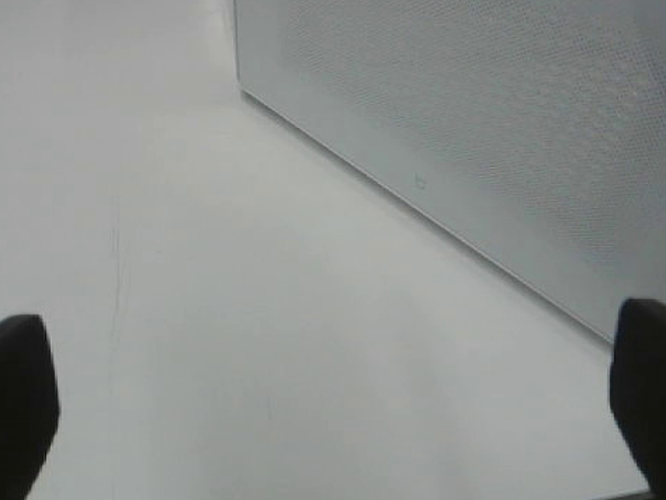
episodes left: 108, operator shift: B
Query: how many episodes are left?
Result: There are 108 episodes left.
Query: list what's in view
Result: A whitish surface, a pale mesh-patterned panel and two black gripper fingertips.
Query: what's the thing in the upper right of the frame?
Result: a light grey panel with a fine dotted mesh area
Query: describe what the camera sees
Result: Two dark gripper fingers at the bottom corners frame a plain whitish surface, with a pale panel with a mesh pattern at the upper right.
Query: which one closer to camera, pixel (578, 364) or the point near (499, 91)?
Result: the point near (499, 91)
